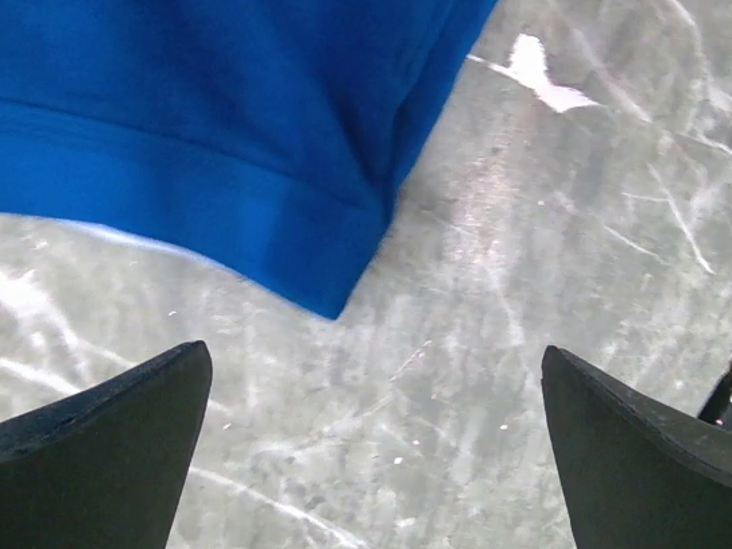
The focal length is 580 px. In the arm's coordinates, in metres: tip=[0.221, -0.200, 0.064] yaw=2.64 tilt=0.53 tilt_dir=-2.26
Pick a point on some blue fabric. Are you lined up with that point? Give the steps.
Blue fabric: at (186, 103)
Where the gripper would land: (363, 282)
Offset right in the image ~ -0.049 m
Offset up in the image ~ 0.060 m
Image right, in the arm's axes = (cos(yaw), sin(yaw)) = (cos(2.64), sin(2.64)) = (-0.877, 0.481)
Image up, in the arm's axes = (-sin(yaw), cos(yaw)) = (-0.481, -0.877)
Move = offset right * image right + offset up * image up = -0.049 * (-0.877, 0.481) + 0.060 * (-0.481, -0.877) = (0.014, -0.076) m
Goal = tip + move = (0.221, -0.200) + (0.014, -0.076) = (0.235, -0.276) m
Length of the move = sqrt(0.014**2 + (-0.076)**2) = 0.077 m
Lined up (within 0.02 m)? 0.077 >= 0.02, so no
